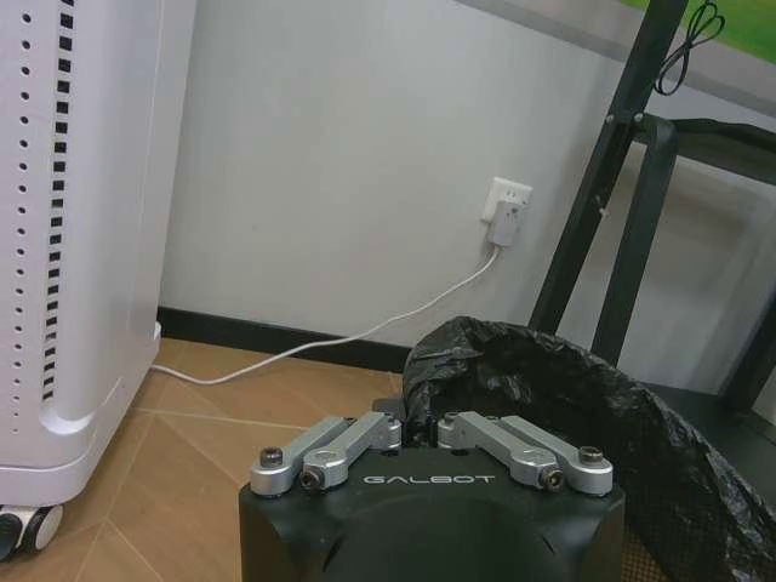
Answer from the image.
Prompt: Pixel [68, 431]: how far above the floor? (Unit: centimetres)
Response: 13.8 cm

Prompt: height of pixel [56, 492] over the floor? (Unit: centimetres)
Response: 7.6 cm

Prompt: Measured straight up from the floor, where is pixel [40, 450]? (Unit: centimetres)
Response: 12.3 cm

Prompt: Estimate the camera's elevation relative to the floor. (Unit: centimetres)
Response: 44.8 cm

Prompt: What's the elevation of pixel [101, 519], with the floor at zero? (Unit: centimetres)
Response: 0.0 cm

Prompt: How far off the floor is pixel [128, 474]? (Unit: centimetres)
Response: 0.0 cm

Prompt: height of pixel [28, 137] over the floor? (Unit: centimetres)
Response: 38.3 cm

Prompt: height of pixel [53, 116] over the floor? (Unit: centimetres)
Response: 40.2 cm

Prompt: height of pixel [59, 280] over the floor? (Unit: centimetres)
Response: 27.8 cm

